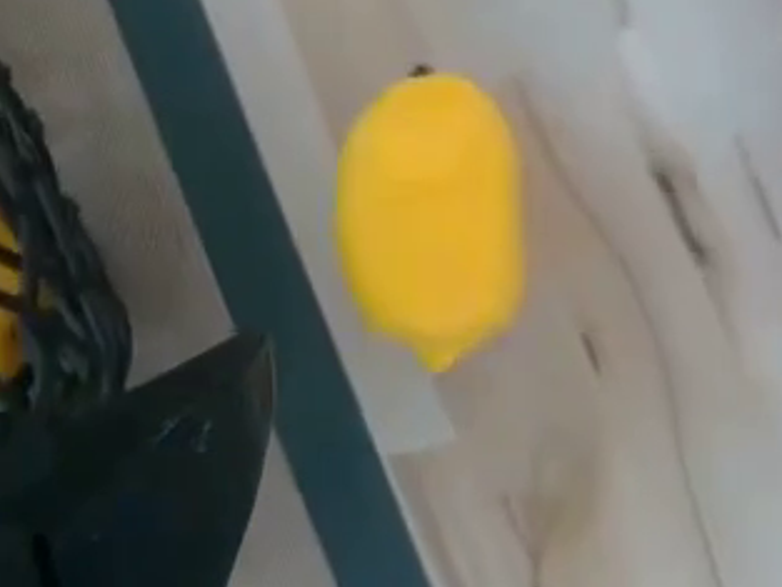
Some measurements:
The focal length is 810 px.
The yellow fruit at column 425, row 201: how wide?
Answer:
To grasp the yellow fruit at column 425, row 201, the gripper must open about 4.2 centimetres.
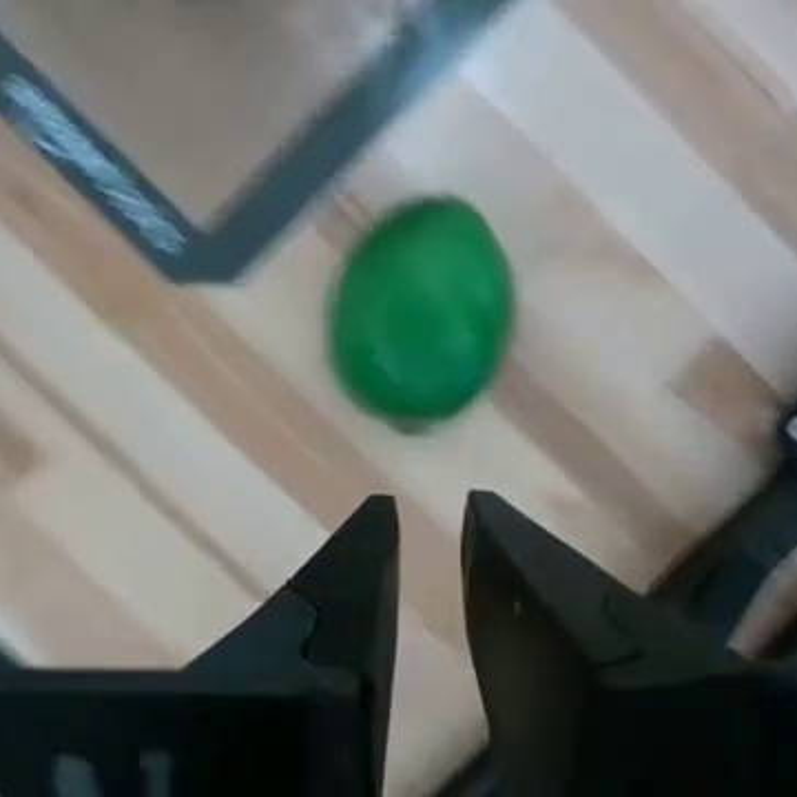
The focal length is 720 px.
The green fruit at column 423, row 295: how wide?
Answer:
To grasp the green fruit at column 423, row 295, the gripper must open about 6.6 centimetres.
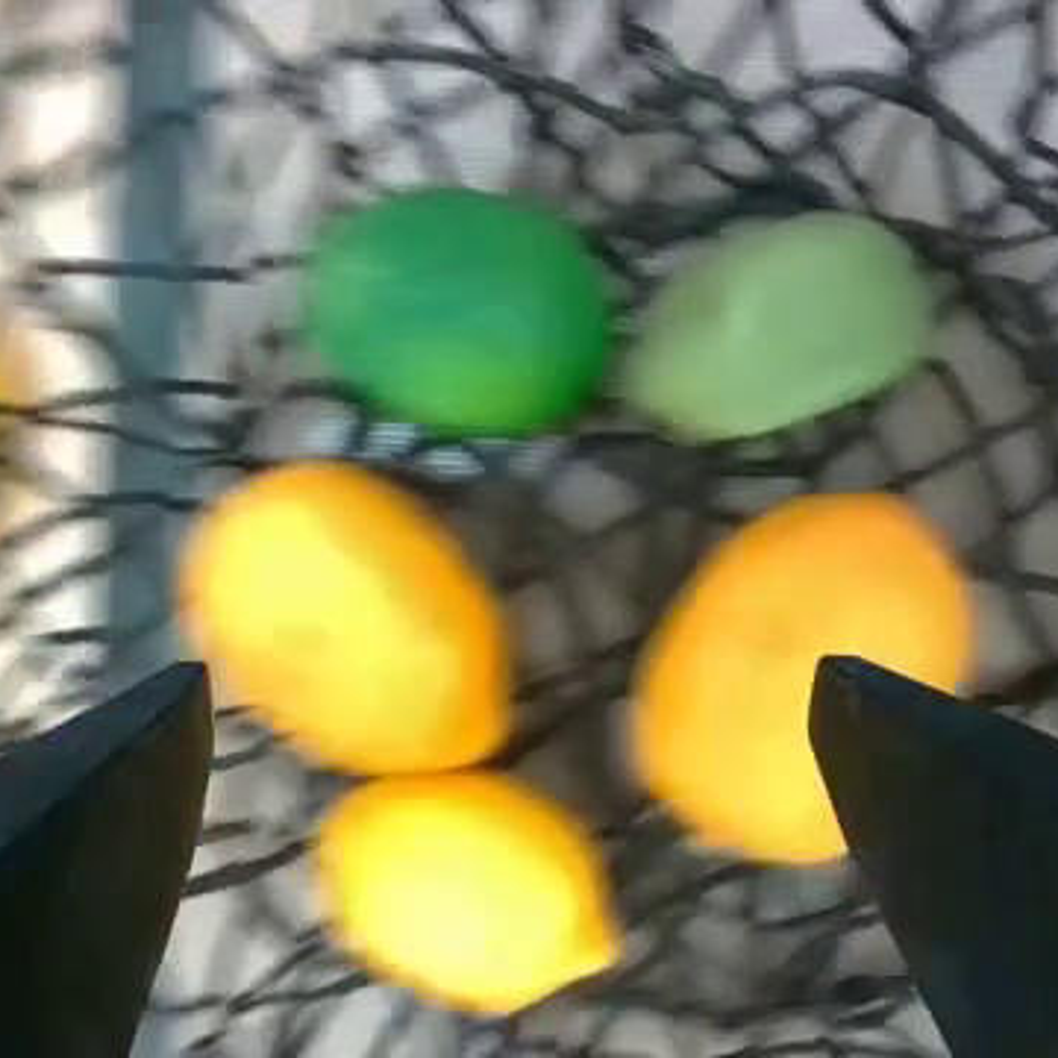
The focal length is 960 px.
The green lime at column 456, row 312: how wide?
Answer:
To grasp the green lime at column 456, row 312, the gripper must open about 6.1 centimetres.
